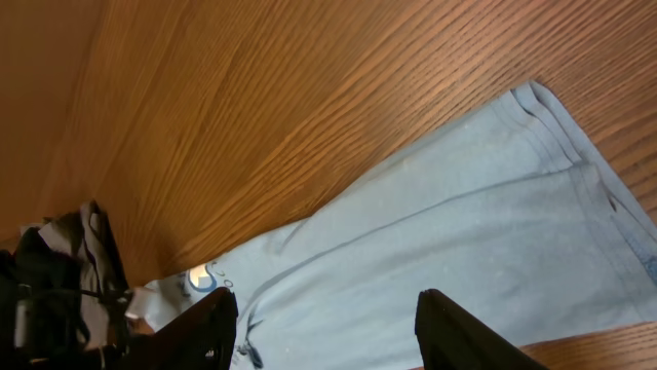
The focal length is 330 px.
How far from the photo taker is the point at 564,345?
26.3cm

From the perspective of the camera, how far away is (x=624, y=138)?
0.721ft

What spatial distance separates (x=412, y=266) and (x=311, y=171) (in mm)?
142

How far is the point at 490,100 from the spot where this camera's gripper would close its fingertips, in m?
0.230

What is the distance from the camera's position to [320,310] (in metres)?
0.393

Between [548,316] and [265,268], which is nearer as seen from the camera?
[548,316]

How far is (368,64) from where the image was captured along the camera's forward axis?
30.4 cm

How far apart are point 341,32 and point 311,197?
0.558 feet

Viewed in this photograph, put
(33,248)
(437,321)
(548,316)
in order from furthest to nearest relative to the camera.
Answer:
1. (33,248)
2. (548,316)
3. (437,321)

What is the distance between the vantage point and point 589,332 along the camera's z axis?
9.93 inches

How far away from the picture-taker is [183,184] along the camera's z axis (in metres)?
0.489

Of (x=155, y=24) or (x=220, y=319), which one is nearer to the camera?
(x=220, y=319)

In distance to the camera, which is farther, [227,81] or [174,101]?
[174,101]

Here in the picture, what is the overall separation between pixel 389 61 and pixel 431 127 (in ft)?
0.229

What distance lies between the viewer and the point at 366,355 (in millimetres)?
369

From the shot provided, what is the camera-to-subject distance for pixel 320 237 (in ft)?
1.219

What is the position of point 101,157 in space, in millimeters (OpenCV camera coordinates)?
(-415, -48, 610)

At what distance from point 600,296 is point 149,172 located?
0.573 meters

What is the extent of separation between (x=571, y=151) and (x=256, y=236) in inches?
13.38

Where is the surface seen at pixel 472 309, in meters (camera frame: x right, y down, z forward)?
(0.131, 0.113, 0.295)

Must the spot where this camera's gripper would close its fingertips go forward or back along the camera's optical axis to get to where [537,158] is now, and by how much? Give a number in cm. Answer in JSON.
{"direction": "forward", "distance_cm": 15.2}

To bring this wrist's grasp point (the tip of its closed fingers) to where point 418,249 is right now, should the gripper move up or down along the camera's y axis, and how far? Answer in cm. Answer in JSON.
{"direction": "down", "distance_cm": 2.7}

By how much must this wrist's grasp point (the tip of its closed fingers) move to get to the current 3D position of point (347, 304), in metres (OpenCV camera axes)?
(0.025, 0.100, 0.276)

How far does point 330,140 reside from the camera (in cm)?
34.2

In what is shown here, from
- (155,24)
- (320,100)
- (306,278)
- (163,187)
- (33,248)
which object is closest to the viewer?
(320,100)

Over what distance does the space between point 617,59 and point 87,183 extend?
804mm

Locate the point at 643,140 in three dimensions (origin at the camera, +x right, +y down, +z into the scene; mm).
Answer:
(207, -28, 215)
